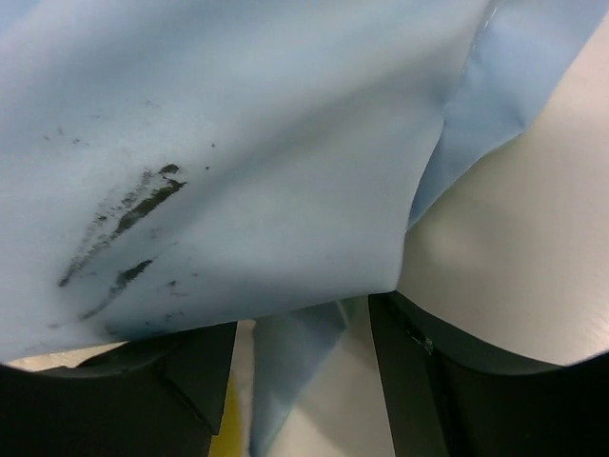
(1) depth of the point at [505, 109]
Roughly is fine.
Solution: 5 inches.
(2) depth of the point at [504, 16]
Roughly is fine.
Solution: 5 inches.
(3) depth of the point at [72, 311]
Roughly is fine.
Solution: 3 inches.
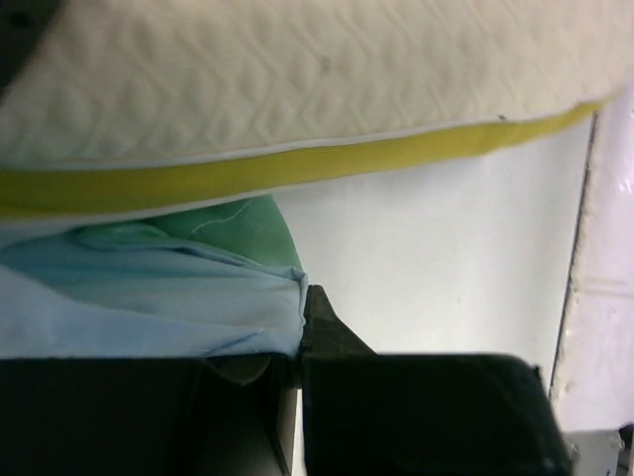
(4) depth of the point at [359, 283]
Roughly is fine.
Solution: 10 inches.
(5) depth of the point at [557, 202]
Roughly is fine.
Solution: 12 inches.
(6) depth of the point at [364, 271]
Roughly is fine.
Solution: 10 inches.
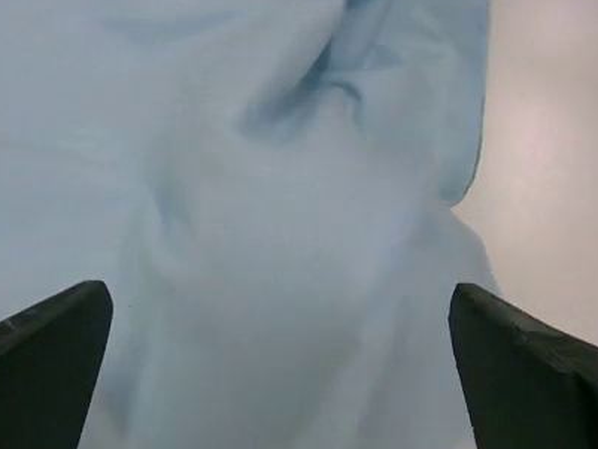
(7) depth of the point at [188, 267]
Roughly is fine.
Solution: 12 inches.
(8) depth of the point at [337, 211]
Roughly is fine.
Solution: 13 inches.
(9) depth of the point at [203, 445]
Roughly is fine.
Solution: 13 inches.
